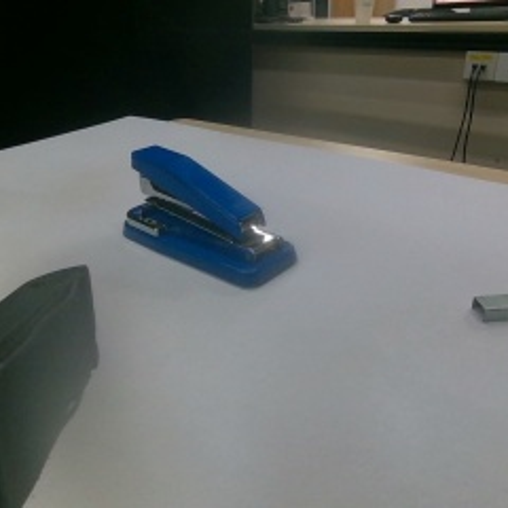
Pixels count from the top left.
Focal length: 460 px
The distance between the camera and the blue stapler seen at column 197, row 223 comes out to 306 millimeters.
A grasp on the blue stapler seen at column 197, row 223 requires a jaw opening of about 56 millimeters.
